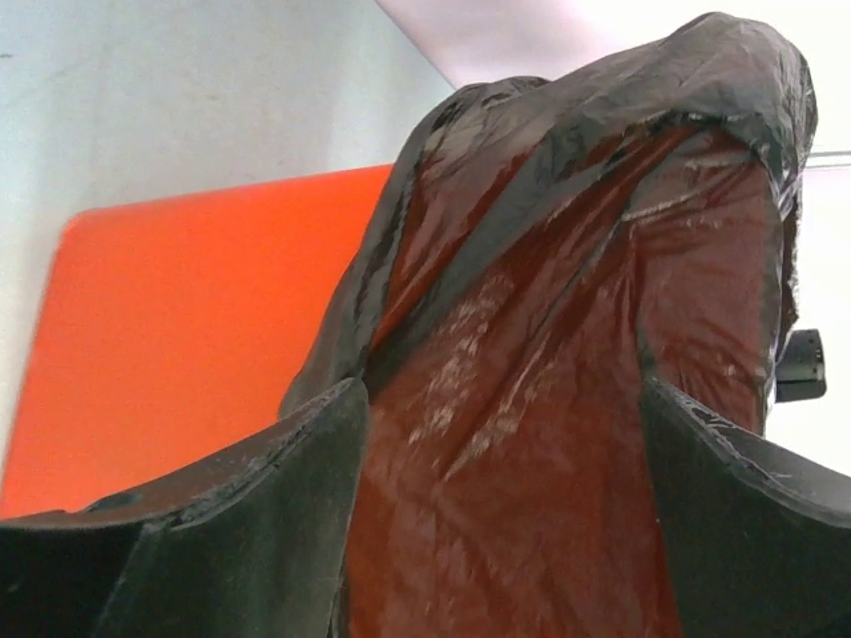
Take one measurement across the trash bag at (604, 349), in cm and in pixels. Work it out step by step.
True span ≈ 13.3 cm
Edges: (359, 250), (764, 414)
Span in pixels = √((764 − 359)² + (414 − 250)²) = 437 px
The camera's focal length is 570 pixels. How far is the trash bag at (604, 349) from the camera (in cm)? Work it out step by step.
Depth = focal length × true span ÷ span in pixels = 570 × 13.3 ÷ 437 = 17.3 cm
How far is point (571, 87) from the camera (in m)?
0.21
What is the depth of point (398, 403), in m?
0.18
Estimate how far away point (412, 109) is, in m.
0.68
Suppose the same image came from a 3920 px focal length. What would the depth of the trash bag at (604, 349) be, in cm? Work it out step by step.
Depth = focal length × true span ÷ span in pixels = 3920 × 13.3 ÷ 437 = 119.3 cm
